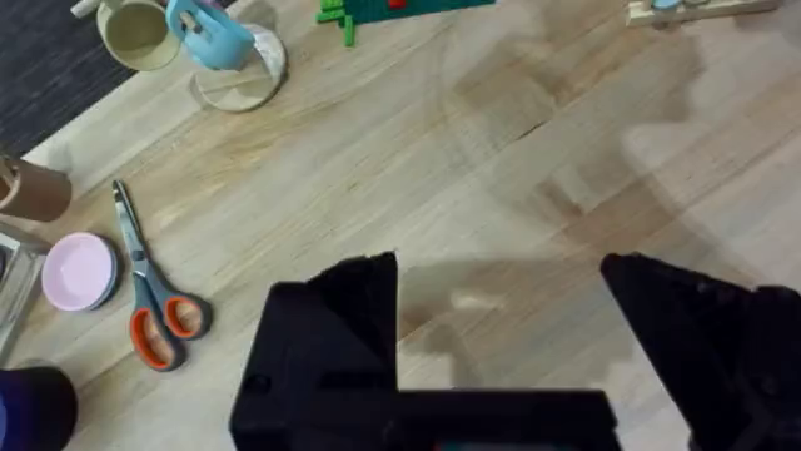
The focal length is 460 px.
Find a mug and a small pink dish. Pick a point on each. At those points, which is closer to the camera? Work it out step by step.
Mug: pixel (139, 31), depth: about 36.7 cm
Small pink dish: pixel (79, 272), depth: about 46.7 cm
Depths: 36.7 < 46.7
Closer: mug
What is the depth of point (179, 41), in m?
0.382
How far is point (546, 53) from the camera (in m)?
0.433
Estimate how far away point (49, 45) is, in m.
1.620
